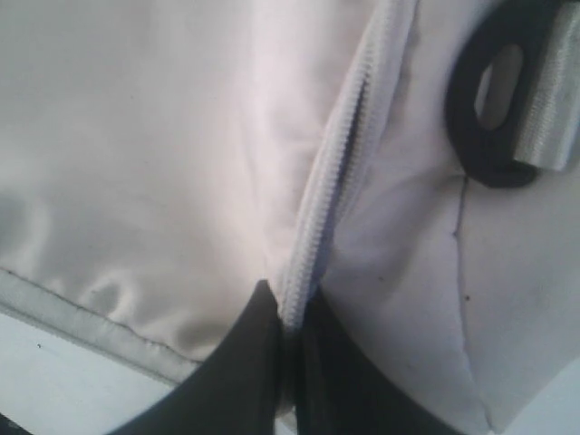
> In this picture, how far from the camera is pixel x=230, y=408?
2.5 in
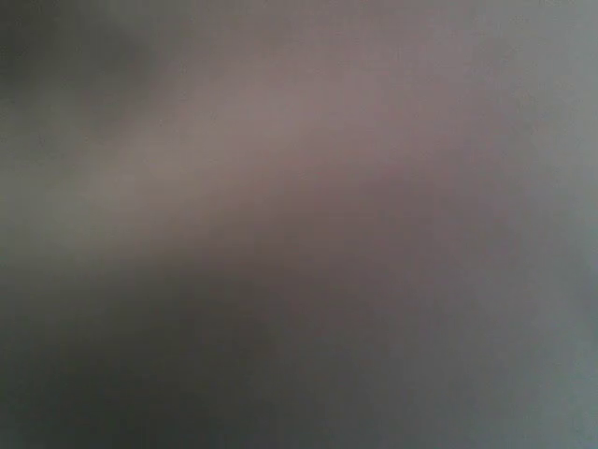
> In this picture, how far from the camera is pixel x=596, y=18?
1.9 in
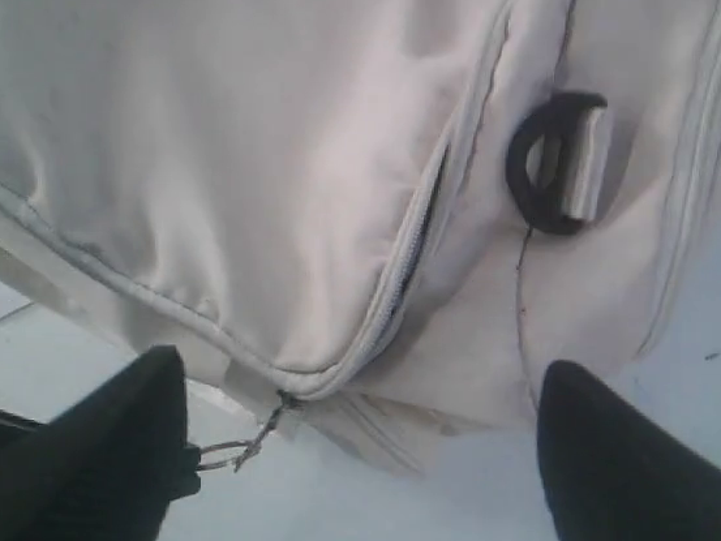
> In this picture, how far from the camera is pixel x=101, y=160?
11.1 in
